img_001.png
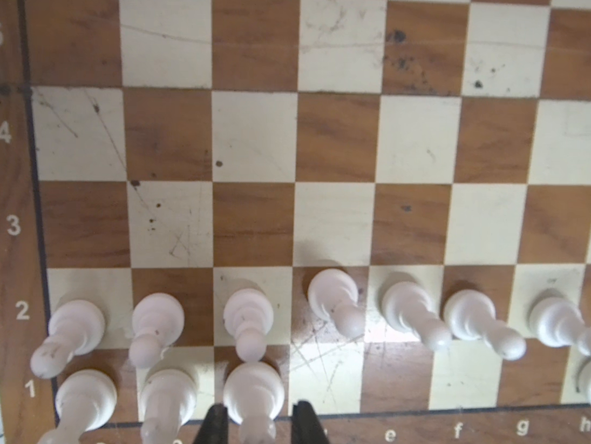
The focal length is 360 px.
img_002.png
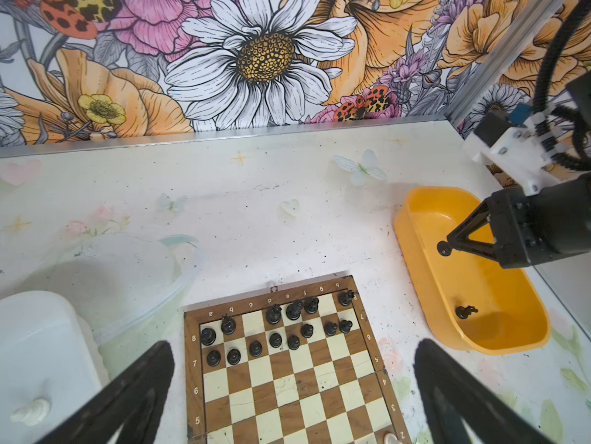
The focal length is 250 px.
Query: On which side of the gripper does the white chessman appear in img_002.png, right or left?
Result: left
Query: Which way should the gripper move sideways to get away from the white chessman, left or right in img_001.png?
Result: right
